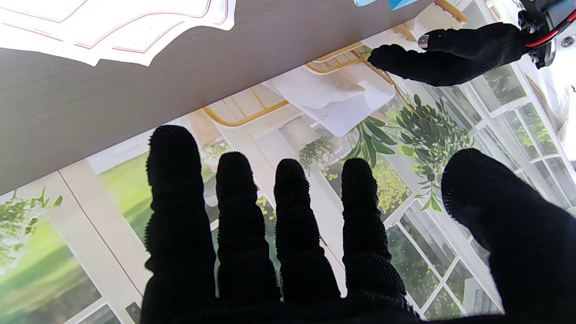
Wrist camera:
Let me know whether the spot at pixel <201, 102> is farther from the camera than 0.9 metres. no
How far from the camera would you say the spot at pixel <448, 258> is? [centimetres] 57.7 centimetres
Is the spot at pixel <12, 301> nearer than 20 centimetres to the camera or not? no
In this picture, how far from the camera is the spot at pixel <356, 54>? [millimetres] 712 millimetres
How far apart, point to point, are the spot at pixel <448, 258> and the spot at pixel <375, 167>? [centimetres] 27.4 centimetres
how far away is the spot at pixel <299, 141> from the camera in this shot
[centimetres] 54.9 centimetres
